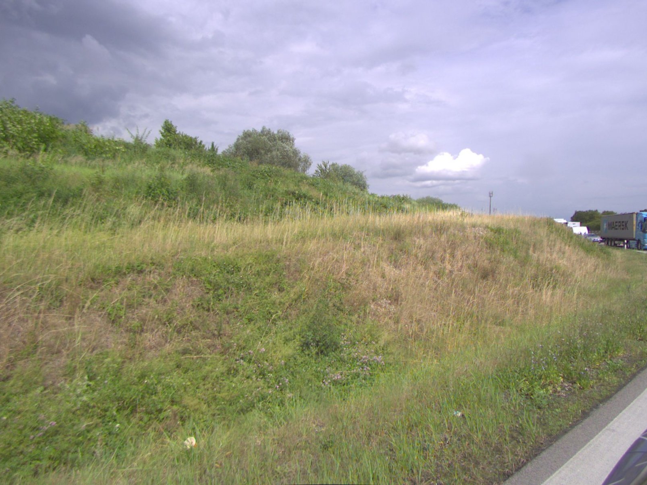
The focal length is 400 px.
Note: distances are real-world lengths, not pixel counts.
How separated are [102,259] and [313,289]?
330cm

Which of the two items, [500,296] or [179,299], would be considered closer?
[179,299]

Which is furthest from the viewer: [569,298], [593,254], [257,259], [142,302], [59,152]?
[593,254]

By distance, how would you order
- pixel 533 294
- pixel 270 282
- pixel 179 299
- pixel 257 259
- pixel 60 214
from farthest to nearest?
pixel 533 294, pixel 60 214, pixel 257 259, pixel 270 282, pixel 179 299

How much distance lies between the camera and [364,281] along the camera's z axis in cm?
812

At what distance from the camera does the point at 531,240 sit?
16.5 metres

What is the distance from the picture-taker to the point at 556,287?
488 inches

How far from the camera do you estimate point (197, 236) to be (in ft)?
26.8

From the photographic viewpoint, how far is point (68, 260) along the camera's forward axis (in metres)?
5.60

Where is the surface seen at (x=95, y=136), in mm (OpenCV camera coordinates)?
(-9949, -4448, 17637)

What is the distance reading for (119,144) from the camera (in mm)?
19791

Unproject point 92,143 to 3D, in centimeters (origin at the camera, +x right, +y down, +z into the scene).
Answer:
(-989, -408, 1731)

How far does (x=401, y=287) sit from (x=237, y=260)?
3.64 metres

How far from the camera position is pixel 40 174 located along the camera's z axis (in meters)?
11.0

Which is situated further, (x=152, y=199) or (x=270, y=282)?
(x=152, y=199)

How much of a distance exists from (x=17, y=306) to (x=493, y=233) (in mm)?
14295

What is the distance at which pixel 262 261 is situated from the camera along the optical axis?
280 inches

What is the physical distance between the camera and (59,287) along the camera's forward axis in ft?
16.3

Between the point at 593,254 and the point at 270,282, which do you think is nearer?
the point at 270,282

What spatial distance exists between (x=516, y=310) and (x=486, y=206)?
1321cm

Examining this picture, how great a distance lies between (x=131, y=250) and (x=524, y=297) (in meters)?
9.52

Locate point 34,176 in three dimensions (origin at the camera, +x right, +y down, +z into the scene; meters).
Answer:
(-7.40, -1.63, 10.40)

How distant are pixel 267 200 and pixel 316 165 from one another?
50.9 metres
